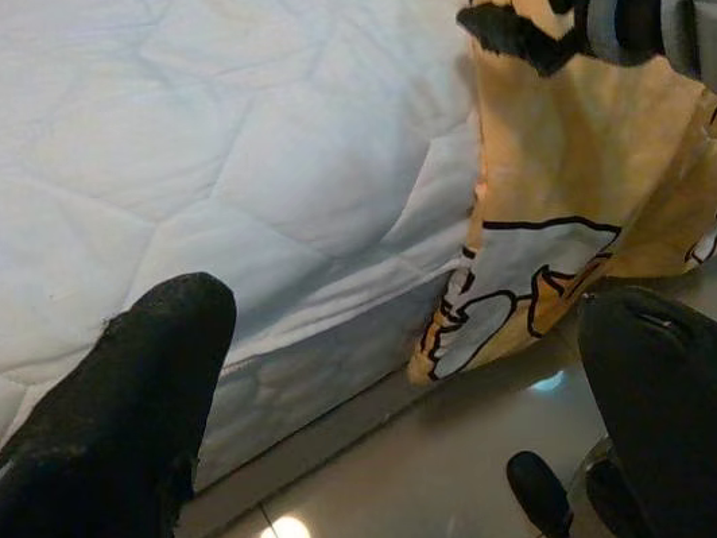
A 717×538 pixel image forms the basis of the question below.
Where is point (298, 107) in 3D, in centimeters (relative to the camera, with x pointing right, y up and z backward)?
(-3.8, 10.3, -34.9)

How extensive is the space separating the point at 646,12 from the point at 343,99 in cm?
17.7

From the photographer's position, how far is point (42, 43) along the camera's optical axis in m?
0.366

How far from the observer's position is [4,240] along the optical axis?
11.98 inches

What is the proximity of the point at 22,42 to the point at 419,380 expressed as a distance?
1.340ft

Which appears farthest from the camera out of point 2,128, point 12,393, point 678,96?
point 678,96

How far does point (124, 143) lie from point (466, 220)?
23.3 cm

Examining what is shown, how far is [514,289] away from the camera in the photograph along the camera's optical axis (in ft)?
1.512

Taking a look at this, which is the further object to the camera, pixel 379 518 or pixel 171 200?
pixel 379 518

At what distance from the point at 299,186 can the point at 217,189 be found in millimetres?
49

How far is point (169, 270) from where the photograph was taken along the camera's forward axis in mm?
315

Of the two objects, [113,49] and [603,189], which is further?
[603,189]

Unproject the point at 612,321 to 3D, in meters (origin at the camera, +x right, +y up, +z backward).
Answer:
(0.041, -0.009, -0.088)

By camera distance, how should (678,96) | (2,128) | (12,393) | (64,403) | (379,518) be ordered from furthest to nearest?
(379,518) > (678,96) > (2,128) > (12,393) > (64,403)

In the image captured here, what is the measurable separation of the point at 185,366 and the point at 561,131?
1.190ft

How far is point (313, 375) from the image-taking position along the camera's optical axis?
44.1 centimetres

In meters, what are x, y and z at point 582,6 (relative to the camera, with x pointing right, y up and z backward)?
(0.112, 0.131, -0.269)

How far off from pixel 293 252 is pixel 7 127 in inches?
7.52

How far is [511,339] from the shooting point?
522 mm

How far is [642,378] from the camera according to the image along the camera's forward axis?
0.079 metres

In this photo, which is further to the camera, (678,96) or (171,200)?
(678,96)

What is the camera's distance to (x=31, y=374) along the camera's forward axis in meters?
0.295

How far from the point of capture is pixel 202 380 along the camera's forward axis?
8.4 centimetres
